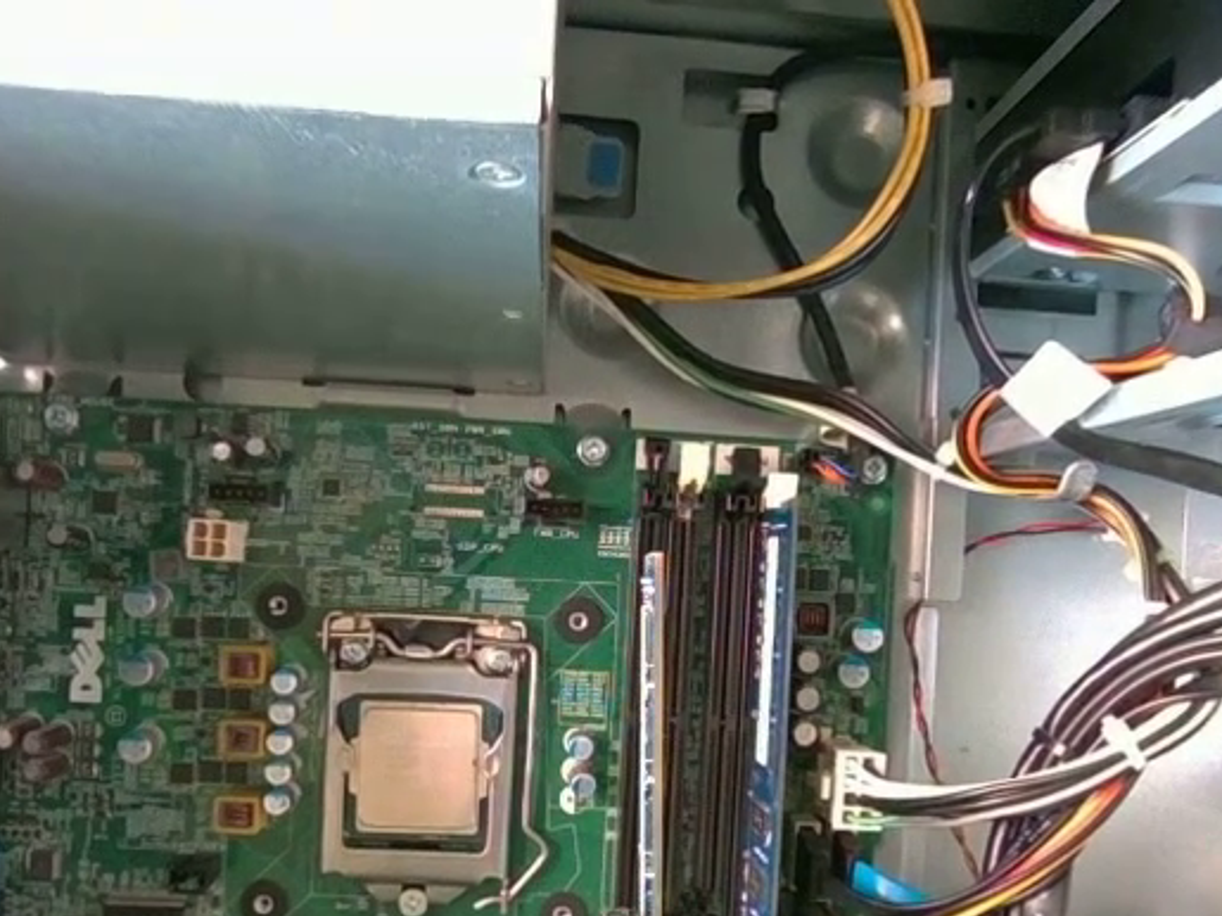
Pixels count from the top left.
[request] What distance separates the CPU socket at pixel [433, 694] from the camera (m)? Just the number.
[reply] 0.234
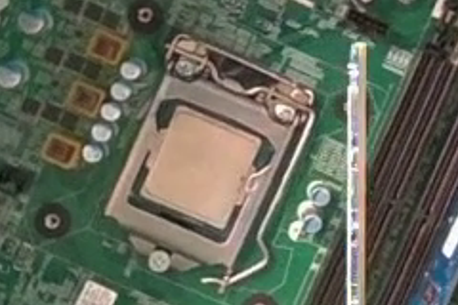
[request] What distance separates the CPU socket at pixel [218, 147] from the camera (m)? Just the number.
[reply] 0.248
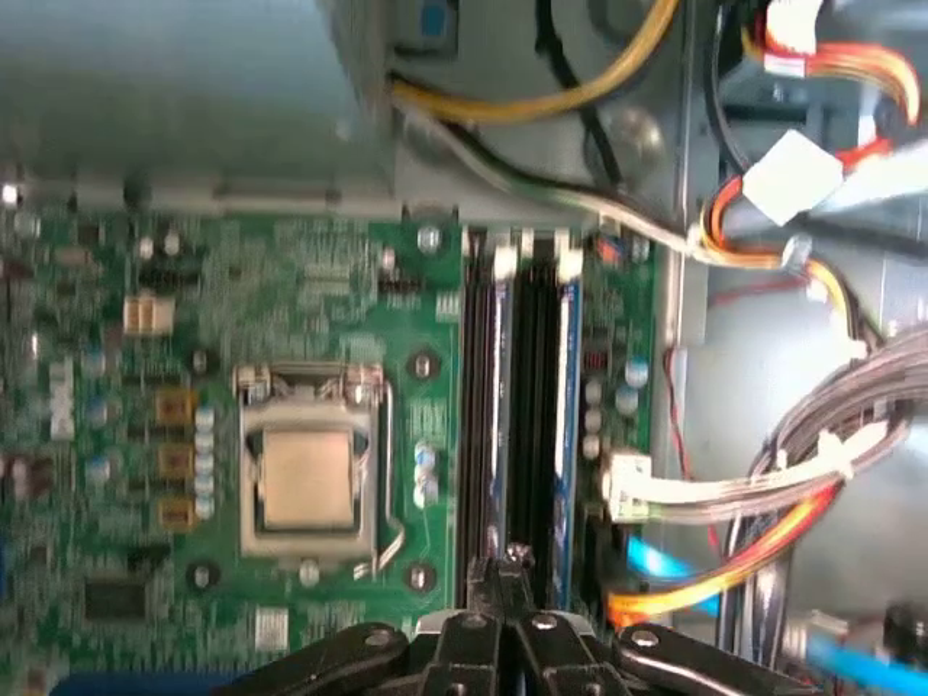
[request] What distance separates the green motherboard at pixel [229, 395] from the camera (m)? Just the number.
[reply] 0.195
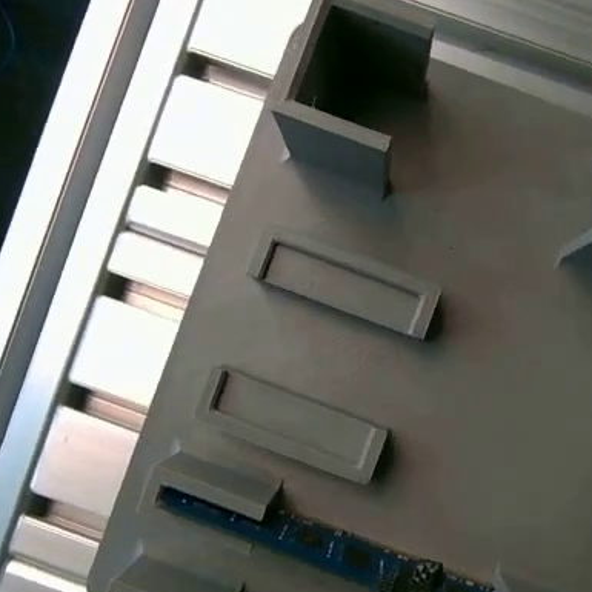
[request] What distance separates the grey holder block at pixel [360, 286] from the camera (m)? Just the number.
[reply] 0.188
